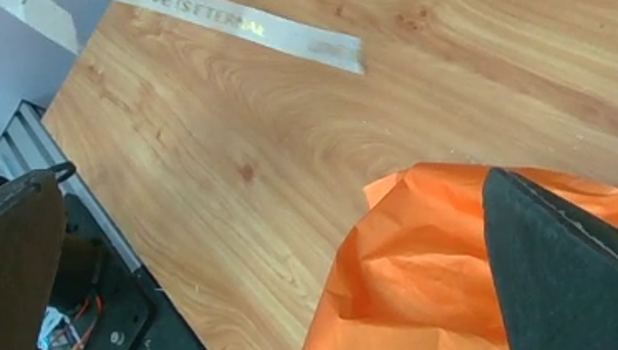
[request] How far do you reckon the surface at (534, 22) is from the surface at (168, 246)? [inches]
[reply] about 12.9 inches
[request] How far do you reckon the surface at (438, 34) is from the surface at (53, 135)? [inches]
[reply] about 18.6 inches
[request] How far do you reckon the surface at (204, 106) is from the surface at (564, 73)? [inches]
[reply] about 12.2 inches
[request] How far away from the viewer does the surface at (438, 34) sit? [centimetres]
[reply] about 46.5 centimetres
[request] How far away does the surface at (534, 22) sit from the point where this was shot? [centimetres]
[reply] about 42.1 centimetres
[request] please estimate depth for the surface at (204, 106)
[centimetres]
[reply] about 60.4 centimetres
